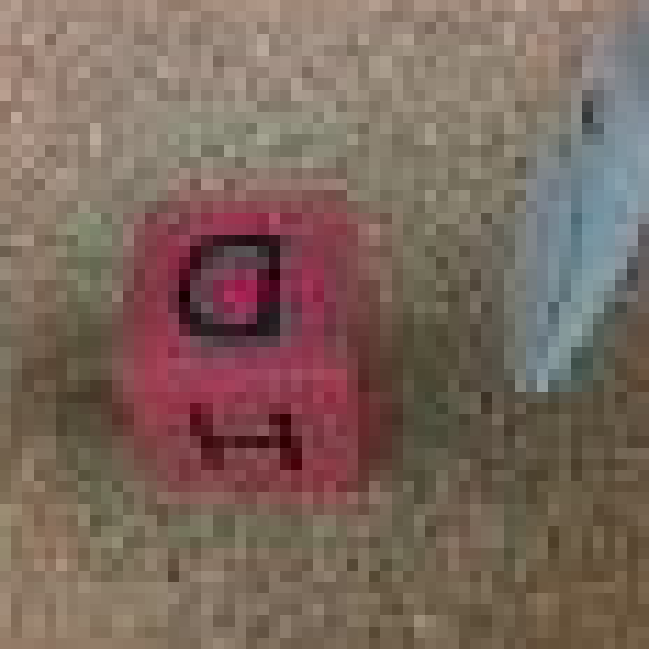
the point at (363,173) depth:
23 cm
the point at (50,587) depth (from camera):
19 cm
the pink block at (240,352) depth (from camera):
17 cm
